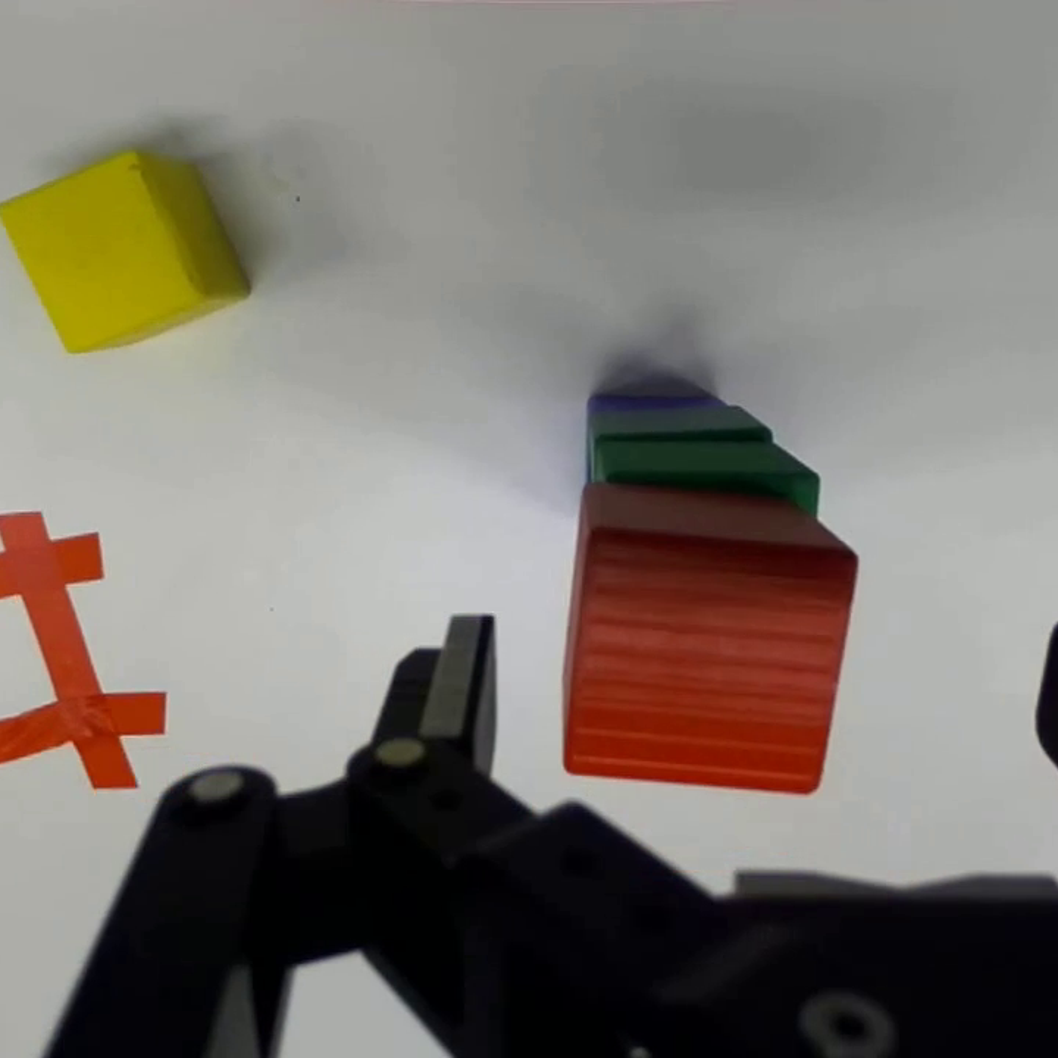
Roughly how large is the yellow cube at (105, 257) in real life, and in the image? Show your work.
Real size: about 6.2 cm
Endpoints: (34, 287), (213, 212)
Size in pixels = sqrt((213 - 34)^2 + (287 - 212)^2) = 194 px
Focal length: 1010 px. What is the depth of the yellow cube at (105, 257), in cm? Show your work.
Depth = focal length * real size / size in pixels = 1010 * 6.2 / 194 = 32.3 cm
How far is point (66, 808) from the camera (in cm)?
41.2
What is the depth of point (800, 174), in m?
0.36
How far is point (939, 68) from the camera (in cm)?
34.9
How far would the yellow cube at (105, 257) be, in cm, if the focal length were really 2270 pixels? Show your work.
Depth = focal length * real size / size in pixels = 2270 * 6.2 / 194 = 72.5 cm
